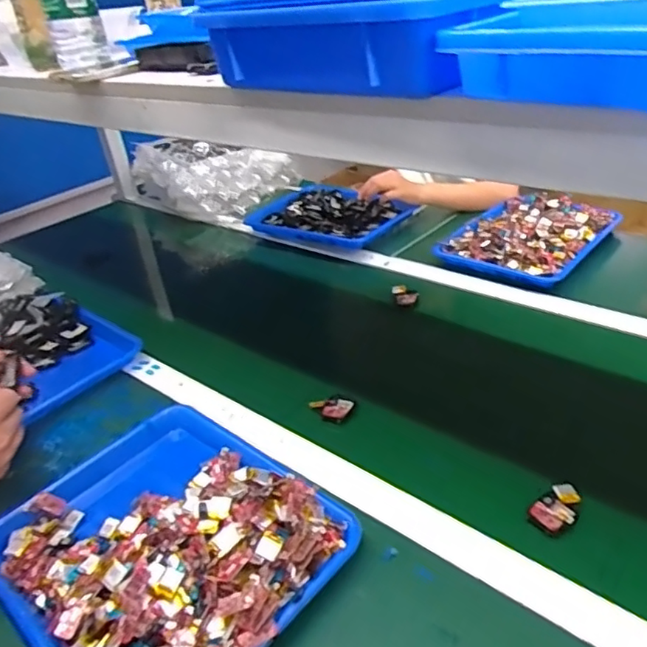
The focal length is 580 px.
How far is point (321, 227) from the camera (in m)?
1.264
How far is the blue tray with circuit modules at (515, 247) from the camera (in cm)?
109.4
